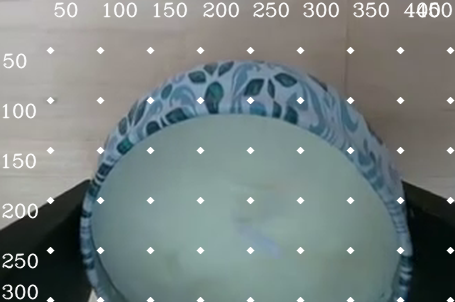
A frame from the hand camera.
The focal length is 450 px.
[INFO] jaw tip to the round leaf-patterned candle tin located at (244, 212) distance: 2.7 centimetres
